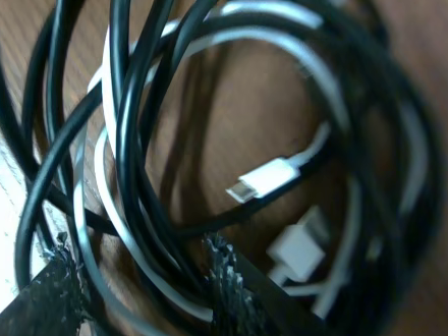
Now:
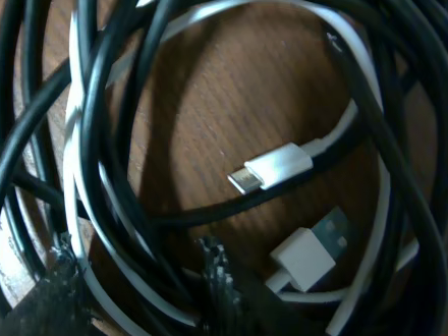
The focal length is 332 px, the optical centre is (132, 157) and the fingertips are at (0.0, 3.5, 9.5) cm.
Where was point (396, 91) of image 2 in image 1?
[356, 111]
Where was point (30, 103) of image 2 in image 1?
[56, 132]
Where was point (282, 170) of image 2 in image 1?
[272, 181]
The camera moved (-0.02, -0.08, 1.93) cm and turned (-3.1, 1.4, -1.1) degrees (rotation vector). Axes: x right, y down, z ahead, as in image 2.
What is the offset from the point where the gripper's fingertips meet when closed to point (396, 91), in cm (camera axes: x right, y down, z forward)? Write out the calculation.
Match in image 1: (356, 111)
Lens distortion: small
Without the rotation = (356, 111) rotated by (3.1, -1.4, 1.1) degrees = (347, 98)
Shift in x = 347 − 396 = -49 px
Pixels from centre = 347 − 132 = 215 px
Depth = (focal length × move right − pixels from centre × move ahead) / shift = (332 × (-0.02) − 215 × 1.93) / (-49) = (-6.64 − 414.95) / (-49) = -421.59 / (-49) = 8.6 cm
Right of the camera ≈ 7.0 cm
Down from the camera ≈ -1.7 cm
From the fingertips = (right, down, depth) − fingertips = (7.0, -1.7, 8.6) − (0.0, 3.5, 9.5) = (7.0, -5.2, -0.9) cm
Would closing now pinch that exact spot? no
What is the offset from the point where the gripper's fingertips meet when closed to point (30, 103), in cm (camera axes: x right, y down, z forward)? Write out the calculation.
Match in image 1: (56, 132)
Lens distortion: small
Without the rotation = (56, 132) rotated by (3.1, -1.4, 1.1) degrees = (48, 112)
Shift in x = 48 − 30 = 18 px
Pixels from centre = 48 − 132 = -84 px
Depth = (focal length × move right − pixels from centre × move ahead) / shift = (332 × (-0.02) − (-84) × 1.93) / 18 = (-6.64 − (-162.12)) / 18 = 155.48 / 18 = 8.6 cm
Right of the camera = (x − centre x) × depth / focal length = (30 − 132) × 8.6 / 332 = -2.6 cm
Down from the camera = (y − centre y) × depth / focal length = (103 − 157) × 8.6 / 332 = -1.4 cm
From the fingertips = (right, down, depth) − fingertips = (-2.6, -1.4, 8.6) − (0.0, 3.5, 9.5) = (-2.6, -4.9, -0.9) cm
Would closing now pinch that exact spot? no
